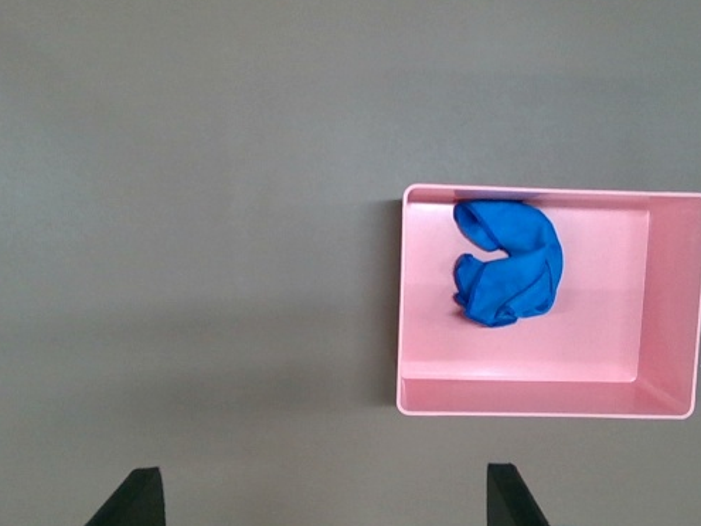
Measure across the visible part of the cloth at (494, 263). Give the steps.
Physical size ≈ 12.4 cm
Edges: (456, 263), (562, 263)
Size in the image = 562 - 456 = 106 px
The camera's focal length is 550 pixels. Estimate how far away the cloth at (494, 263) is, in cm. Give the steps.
Distance = focal length * physical size / size in the image = 550 * 12.4 / 106 = 64.3 cm
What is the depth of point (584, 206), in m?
0.665
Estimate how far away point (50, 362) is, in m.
0.678
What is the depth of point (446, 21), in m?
0.643
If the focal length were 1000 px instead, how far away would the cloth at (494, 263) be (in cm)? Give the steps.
Distance = focal length * physical size / size in the image = 1000 * 12.4 / 106 = 117.0 cm
